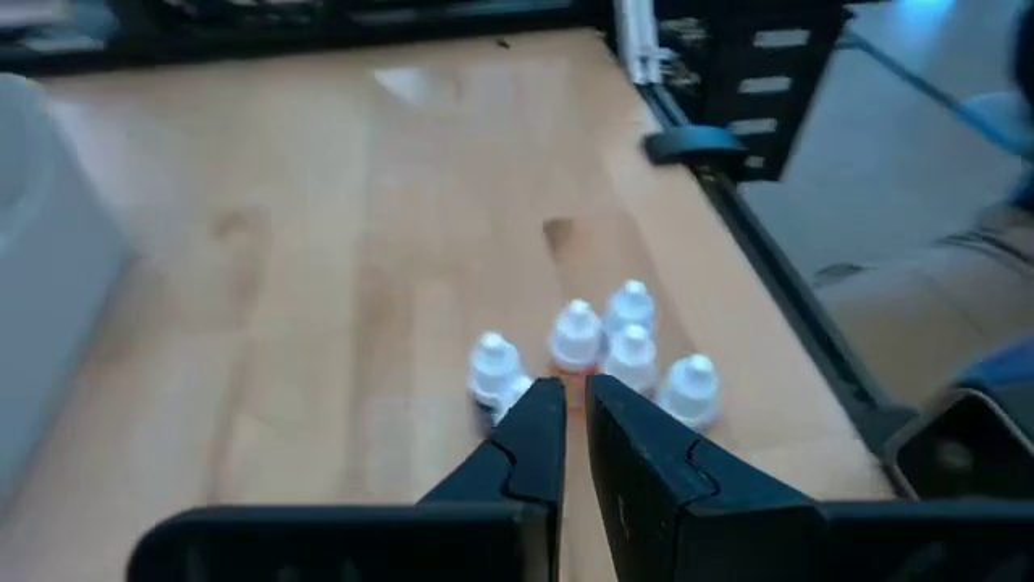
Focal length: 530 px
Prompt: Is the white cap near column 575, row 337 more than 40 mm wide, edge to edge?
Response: No.

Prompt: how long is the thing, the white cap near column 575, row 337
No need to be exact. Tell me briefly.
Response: It's 25 mm long.

